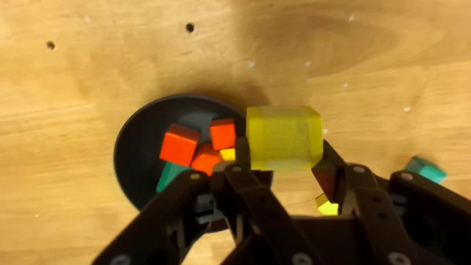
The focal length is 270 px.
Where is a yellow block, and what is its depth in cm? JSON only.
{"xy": [283, 127], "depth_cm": 15.3}
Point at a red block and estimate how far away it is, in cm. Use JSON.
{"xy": [182, 137], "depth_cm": 31.4}
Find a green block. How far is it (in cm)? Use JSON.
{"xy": [419, 166], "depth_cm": 33.0}
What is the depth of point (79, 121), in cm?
34.3
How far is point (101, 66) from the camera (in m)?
0.312
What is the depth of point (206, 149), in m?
0.328
